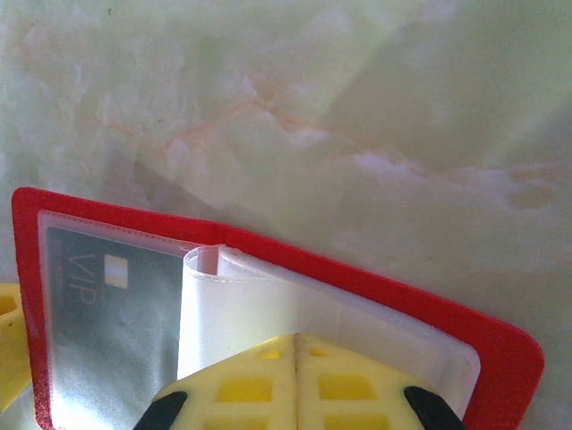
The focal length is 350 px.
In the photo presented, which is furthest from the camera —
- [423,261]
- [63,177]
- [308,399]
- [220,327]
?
[63,177]

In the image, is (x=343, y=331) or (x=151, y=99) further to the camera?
(x=151, y=99)

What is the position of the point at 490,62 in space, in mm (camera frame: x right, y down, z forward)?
(42, -31, 70)

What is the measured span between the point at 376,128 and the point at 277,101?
29mm

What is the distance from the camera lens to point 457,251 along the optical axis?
78 millimetres

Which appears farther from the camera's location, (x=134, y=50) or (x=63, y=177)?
(x=63, y=177)

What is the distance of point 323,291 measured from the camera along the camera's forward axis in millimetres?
90

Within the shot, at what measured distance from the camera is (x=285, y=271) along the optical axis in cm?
9.7

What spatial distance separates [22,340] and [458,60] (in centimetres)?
17.9

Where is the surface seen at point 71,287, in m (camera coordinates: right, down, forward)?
(-0.076, 0.025, 0.122)

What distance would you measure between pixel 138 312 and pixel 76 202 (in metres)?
0.041

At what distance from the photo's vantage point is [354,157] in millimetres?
87

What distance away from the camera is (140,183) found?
0.128 meters

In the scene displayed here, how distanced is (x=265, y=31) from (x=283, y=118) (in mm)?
24

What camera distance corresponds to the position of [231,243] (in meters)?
0.105

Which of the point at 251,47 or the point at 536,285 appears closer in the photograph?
the point at 536,285

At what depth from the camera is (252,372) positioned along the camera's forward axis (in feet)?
0.235

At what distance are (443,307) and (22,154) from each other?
0.192 m

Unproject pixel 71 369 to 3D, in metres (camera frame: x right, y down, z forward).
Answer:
(-0.083, 0.059, 0.133)

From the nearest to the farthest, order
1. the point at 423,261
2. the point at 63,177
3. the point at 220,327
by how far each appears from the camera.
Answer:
1. the point at 423,261
2. the point at 220,327
3. the point at 63,177

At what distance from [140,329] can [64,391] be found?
0.051m

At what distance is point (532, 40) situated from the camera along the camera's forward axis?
0.216 feet

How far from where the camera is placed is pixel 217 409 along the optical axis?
59mm
